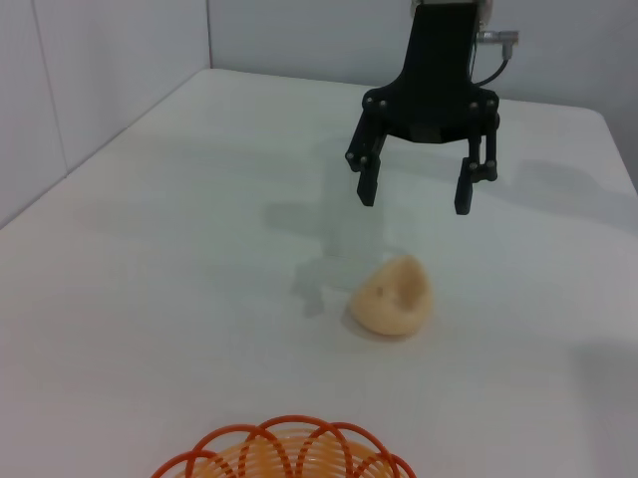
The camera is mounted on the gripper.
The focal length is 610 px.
How far does the camera sit from pixel (485, 303)?
[A] 0.358 m [B] 0.512 m
Answer:
B
Need depth of pixel (284, 234) from the camera.
[A] 0.580 m [B] 0.281 m
Answer:
A
Taking 2 m as the threshold, is pixel (609, 72) beyond it from the camera?
[A] Yes [B] No
Answer:
B
Is it the case that pixel (535, 149) is closer to the camera than pixel (404, 235)?
[A] Yes [B] No
Answer:
B
2 m: is pixel (141, 45) farther than that from the camera?
[A] Yes [B] No
Answer:
B
How much is the distance from pixel (609, 72) to pixel (535, 149)?
[A] 0.206 m [B] 0.411 m
Answer:
A
Give me the range from the camera to pixel (394, 331).
[A] 0.468 m [B] 1.737 m [C] 0.902 m [D] 3.345 m
Answer:
A
Not the pixel distance, the real one: how far is pixel (485, 303) from pixel (404, 235)?
[A] 0.112 m [B] 0.037 m [C] 0.064 m [D] 0.195 m
Answer:
A
